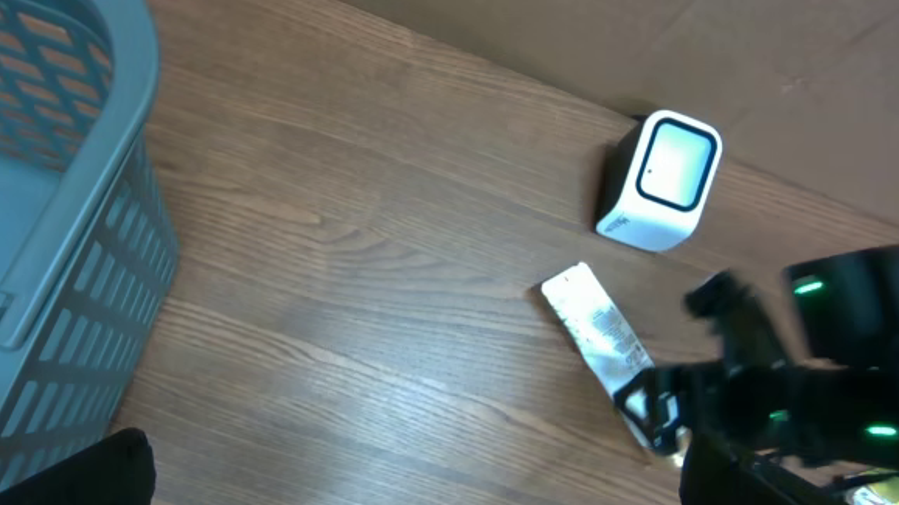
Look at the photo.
Question: The grey basket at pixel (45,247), relative to the gripper: left side or right side?
Answer: left

Question: How far ahead of the fingertips, along the approach axis, is the grey basket?
Answer: 4 inches

